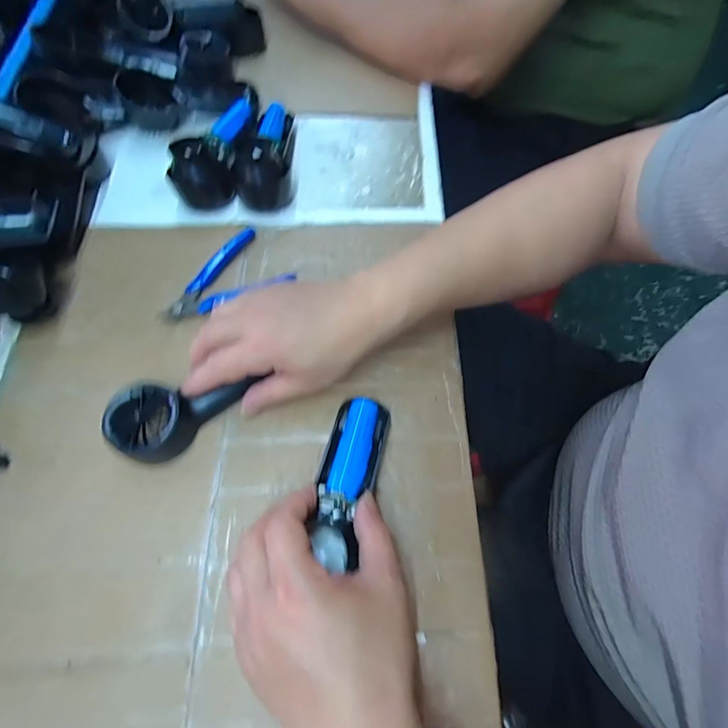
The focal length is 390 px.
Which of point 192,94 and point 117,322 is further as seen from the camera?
point 192,94

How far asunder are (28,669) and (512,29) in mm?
698

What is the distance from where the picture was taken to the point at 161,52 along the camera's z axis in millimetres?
470

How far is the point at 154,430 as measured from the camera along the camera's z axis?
0.930 feet

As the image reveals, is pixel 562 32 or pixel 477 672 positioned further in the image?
pixel 562 32

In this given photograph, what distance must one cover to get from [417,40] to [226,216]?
0.318 metres

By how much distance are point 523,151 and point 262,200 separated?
0.506 metres

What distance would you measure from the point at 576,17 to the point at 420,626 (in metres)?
0.696

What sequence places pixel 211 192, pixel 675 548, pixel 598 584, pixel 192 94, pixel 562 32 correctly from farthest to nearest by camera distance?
pixel 562 32, pixel 192 94, pixel 211 192, pixel 598 584, pixel 675 548

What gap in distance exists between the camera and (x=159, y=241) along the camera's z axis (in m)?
0.398

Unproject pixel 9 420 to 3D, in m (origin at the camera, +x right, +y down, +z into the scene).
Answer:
(-0.289, 0.047, 0.315)

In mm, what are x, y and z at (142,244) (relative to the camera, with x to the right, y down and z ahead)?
(-224, -120, 395)

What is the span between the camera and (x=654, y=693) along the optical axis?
237 mm

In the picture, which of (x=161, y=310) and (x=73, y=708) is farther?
(x=161, y=310)

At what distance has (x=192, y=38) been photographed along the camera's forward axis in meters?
0.484

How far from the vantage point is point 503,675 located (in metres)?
0.327

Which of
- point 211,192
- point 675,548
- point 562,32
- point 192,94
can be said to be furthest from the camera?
point 562,32

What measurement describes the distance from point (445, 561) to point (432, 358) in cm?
16.1

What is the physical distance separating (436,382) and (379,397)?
51mm

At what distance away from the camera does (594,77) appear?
56.1cm

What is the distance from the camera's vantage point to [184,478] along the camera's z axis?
299 mm

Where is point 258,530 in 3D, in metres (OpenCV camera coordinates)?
(-0.062, 0.097, 0.225)

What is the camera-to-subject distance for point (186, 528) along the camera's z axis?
28.6 centimetres
